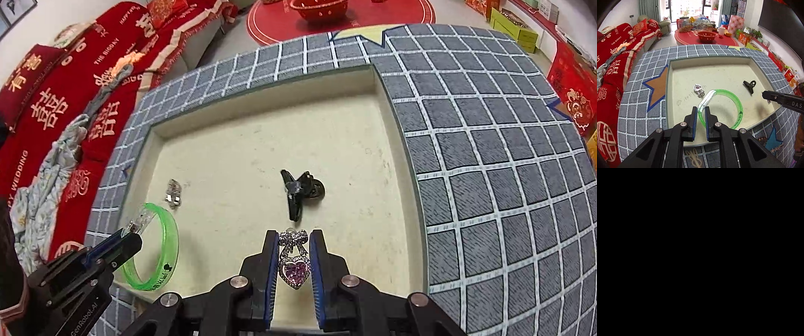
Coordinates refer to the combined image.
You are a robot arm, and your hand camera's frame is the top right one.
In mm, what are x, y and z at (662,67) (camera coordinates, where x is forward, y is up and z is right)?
(238, 70, -128)

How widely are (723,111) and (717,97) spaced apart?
0.04 metres

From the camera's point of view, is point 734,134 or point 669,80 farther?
point 669,80

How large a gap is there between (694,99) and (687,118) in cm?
8.7

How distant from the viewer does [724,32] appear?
2.572 ft

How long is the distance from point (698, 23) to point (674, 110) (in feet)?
3.80

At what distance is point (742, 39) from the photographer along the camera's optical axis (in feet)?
5.55

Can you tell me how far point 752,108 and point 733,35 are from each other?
2619 millimetres

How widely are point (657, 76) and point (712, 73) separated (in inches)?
6.62

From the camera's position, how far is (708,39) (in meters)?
0.58

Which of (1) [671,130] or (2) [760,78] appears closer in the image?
(1) [671,130]

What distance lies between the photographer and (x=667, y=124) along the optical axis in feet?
0.38

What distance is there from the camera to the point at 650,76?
0.21m

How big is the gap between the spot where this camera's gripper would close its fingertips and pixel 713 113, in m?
0.04

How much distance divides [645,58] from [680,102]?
28.4 centimetres

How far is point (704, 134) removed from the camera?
0.14m

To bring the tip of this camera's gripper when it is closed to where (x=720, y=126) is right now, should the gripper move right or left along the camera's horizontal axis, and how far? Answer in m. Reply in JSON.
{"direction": "right", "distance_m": 0.020}

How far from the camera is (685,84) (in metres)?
0.20

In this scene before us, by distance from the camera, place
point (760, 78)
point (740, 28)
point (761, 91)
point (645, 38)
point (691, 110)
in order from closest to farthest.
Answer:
point (691, 110)
point (761, 91)
point (760, 78)
point (645, 38)
point (740, 28)

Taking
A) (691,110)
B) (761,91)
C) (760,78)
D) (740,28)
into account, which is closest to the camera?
(691,110)

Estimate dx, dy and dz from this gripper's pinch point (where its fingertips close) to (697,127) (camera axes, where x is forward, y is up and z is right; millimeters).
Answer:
(12, -43, -8)

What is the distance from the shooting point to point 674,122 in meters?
0.15

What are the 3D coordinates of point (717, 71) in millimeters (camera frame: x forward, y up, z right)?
(231, 50, 47)

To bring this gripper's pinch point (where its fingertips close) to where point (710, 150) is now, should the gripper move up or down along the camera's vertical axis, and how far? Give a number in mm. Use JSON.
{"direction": "down", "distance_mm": 85}

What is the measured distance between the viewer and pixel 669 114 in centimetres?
13.6

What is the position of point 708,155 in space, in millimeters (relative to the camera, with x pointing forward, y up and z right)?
(112, -128, 13)
